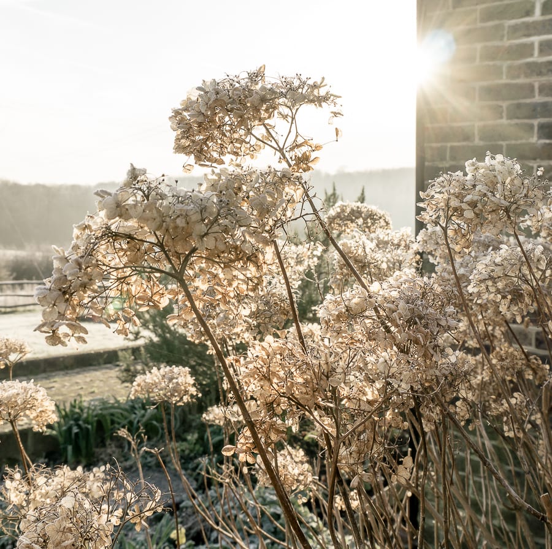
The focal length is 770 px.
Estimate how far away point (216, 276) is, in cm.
173.2
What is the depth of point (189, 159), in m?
1.969
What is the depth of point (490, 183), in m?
1.893
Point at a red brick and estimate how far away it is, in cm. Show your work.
Pixel: (506, 51)
Opposite edges: (479, 54), (534, 49)
Apparent size = √((534 − 479)² + (54 − 49)²) = 55 px
Real size ≈ 21.0 cm
Distance = focal length × real size / apparent size = 770 × 21.0 / 55 = 294.0 cm
